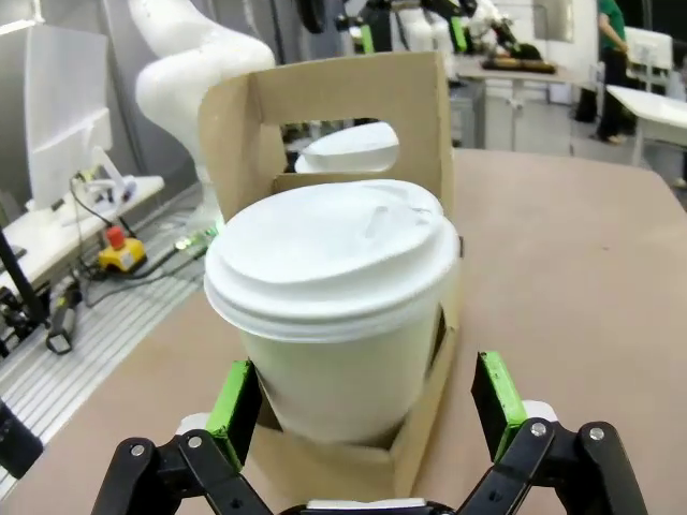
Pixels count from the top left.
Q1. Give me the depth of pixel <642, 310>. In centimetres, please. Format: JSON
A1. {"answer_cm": 28.6}

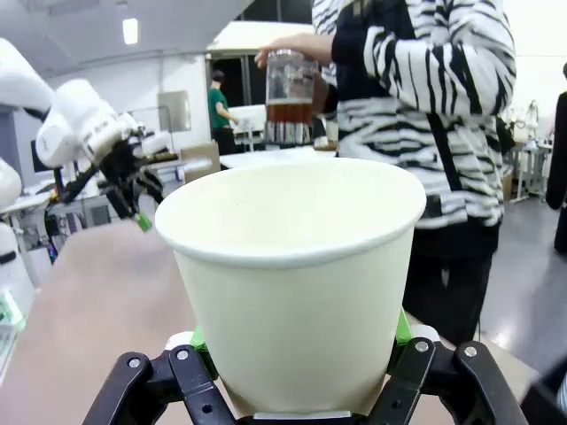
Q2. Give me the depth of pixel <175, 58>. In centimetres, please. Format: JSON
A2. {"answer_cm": 564.5}

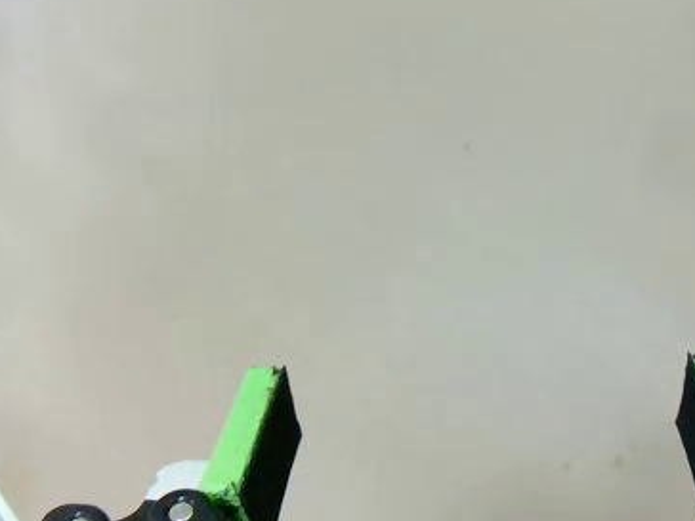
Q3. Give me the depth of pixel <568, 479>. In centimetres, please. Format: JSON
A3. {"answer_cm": 32.9}

